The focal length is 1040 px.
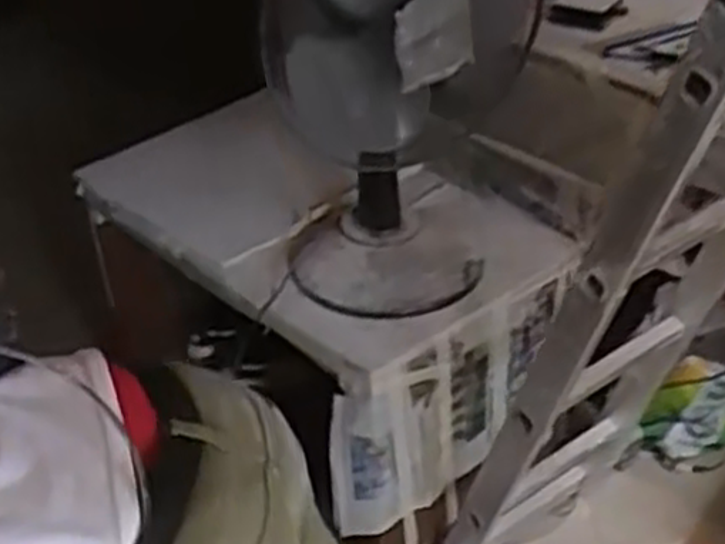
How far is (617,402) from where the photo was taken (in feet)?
5.515

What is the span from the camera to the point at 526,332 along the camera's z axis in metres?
1.632

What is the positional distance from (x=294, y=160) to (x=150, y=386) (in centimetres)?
91.0

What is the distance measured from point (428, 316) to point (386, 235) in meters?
0.150

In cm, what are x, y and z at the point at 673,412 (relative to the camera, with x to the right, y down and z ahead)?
(56.7, 25.7, 185.9)

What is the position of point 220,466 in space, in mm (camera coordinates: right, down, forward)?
(-107, 147, 771)

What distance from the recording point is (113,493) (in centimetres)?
71.7

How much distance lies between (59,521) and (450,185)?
3.751 ft

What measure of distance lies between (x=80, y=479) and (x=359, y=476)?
2.820ft

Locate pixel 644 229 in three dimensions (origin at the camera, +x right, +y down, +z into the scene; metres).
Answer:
(0.290, -0.041, 1.071)

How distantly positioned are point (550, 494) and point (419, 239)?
0.562m

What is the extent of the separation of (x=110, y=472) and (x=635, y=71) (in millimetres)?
1038

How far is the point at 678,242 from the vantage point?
4.026 ft

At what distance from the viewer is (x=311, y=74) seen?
1.501 m

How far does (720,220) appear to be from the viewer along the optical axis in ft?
3.979

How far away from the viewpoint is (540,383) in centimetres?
133.5

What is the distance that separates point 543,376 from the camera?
133.2 cm

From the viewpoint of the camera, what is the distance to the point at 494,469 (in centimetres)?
148.3
